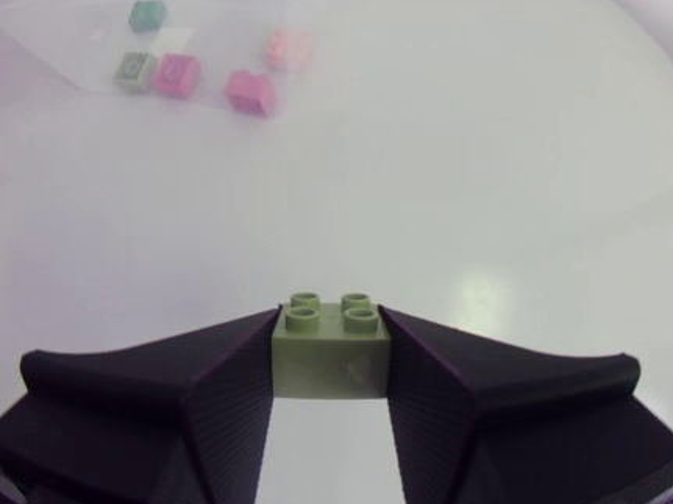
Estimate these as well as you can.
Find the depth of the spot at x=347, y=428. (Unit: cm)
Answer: 23.8 centimeters
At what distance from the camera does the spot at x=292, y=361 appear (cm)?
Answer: 8.9 centimeters
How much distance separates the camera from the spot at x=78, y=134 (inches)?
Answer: 10.0 inches
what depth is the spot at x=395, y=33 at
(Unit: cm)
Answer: 28.3 centimeters
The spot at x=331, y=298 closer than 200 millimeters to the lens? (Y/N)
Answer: N
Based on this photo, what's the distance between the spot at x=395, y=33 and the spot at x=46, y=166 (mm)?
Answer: 361 millimeters
